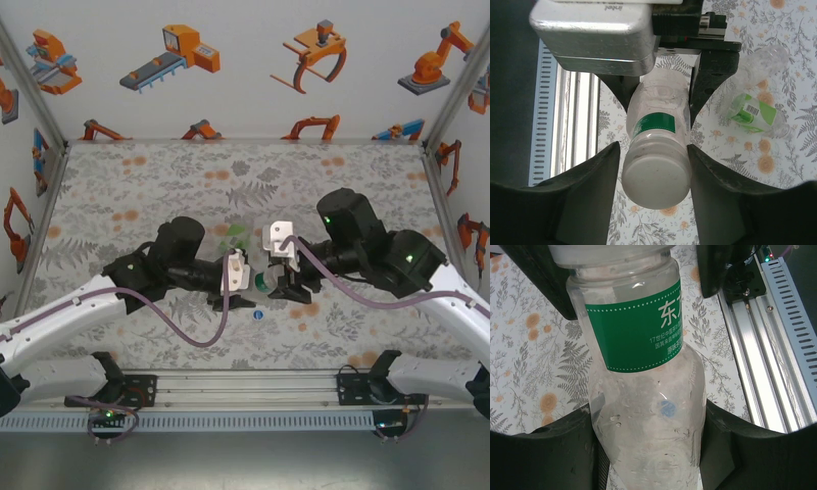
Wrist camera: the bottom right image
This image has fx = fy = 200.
<question>What's the 3D distance the bottle located at (667, 409) to the spot at pixel (611, 374)?</question>
<answer>0.026m</answer>
<question>What depth would a depth sensor at the camera report for the green label located at (638, 331)?
[A] 0.063m [B] 0.029m</question>
<answer>[A]</answer>
<question>Camera distance of the bottle located at (667, 409)?
[A] 0.038m [B] 0.349m [C] 0.080m [D] 0.167m</question>
<answer>[C]</answer>
<question>What's the range from the camera to the spot at pixel (715, 343)?
[A] 0.360m [B] 0.667m [C] 0.194m</question>
<answer>[A]</answer>
<question>Can you tell if the spot at pixel (663, 309) is more than 0.027m away from the camera?
[A] Yes [B] No</question>
<answer>[A]</answer>
<question>Distance from camera: which is greater, the spot at pixel (800, 260) or the spot at pixel (765, 403)?
[A] the spot at pixel (765, 403) [B] the spot at pixel (800, 260)</question>
<answer>[B]</answer>
